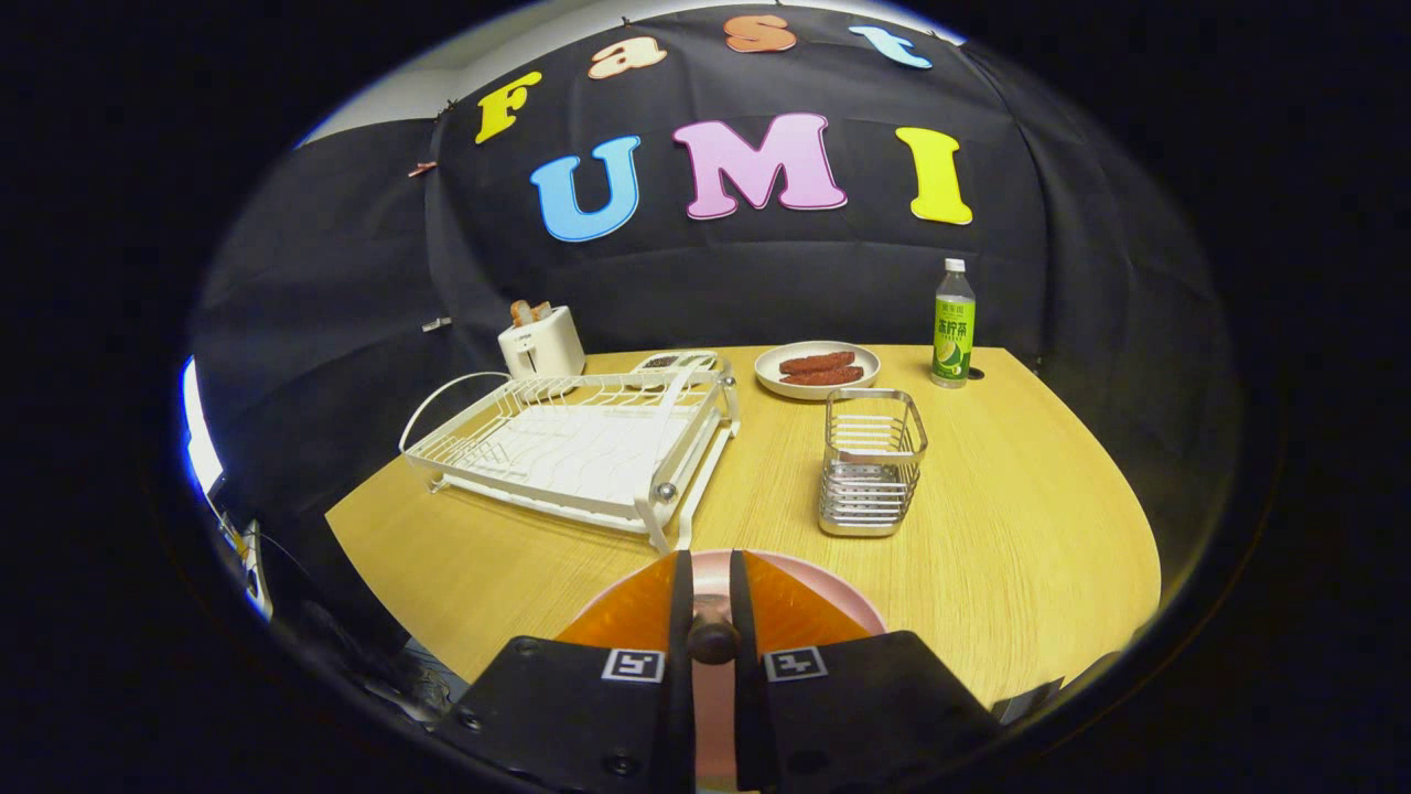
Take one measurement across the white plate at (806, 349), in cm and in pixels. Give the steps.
Actual size ≈ 19.5 cm
Edges: (755, 371), (879, 371)
Apparent size = 879 - 755 = 124 px
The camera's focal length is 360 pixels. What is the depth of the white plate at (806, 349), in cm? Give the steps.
Distance = focal length × actual size / apparent size = 360 × 19.5 / 124 = 56.6 cm
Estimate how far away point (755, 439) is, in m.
0.41
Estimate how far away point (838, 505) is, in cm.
27.1
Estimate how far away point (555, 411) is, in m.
0.56
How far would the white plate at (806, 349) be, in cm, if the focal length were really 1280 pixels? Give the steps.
Distance = focal length × actual size / apparent size = 1280 × 19.5 / 124 = 201.3 cm
